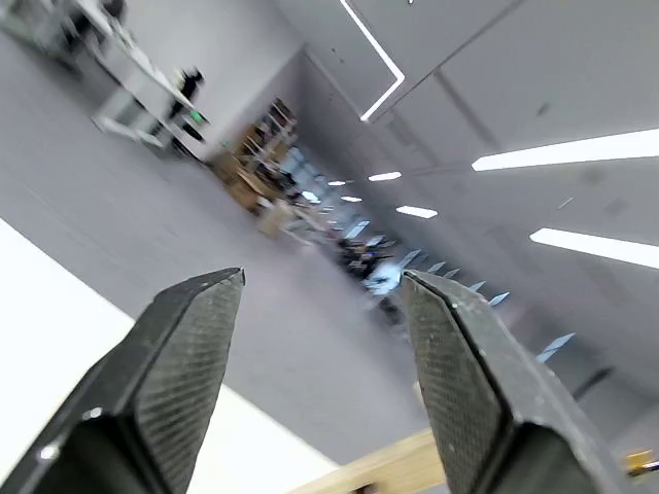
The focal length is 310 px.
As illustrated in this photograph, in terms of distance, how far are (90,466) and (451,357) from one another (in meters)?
0.067

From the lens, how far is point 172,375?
2.43 inches

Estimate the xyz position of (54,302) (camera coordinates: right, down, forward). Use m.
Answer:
(-0.297, 0.042, 0.337)

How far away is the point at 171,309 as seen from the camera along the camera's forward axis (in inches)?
2.70

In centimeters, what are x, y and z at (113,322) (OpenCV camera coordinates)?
(-25.8, 7.1, 37.5)

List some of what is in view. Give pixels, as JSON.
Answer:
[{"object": "seat", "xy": [371, 469]}]

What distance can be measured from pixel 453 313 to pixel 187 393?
60 mm

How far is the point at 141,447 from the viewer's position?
53mm

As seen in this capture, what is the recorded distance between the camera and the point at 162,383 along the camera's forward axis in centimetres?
5.8

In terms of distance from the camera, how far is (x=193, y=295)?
0.235ft

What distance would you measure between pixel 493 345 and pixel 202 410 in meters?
0.066

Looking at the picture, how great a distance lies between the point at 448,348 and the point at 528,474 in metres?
0.024

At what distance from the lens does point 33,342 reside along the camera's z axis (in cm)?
28.7

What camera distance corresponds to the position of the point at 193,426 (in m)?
0.070

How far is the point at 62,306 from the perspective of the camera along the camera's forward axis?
341mm
